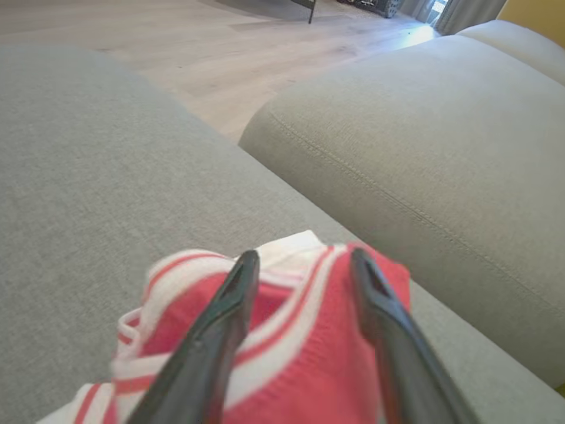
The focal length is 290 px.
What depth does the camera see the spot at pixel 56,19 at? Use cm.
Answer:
roughly 127.3 cm
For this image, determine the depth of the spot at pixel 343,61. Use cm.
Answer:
roughly 162.1 cm
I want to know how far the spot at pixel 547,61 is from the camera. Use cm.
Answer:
roughly 113.1 cm
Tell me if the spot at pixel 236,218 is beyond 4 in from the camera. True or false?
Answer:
true
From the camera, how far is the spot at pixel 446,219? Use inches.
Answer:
roughly 12.9 in
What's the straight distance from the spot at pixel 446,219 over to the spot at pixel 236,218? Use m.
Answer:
roughly 0.251 m
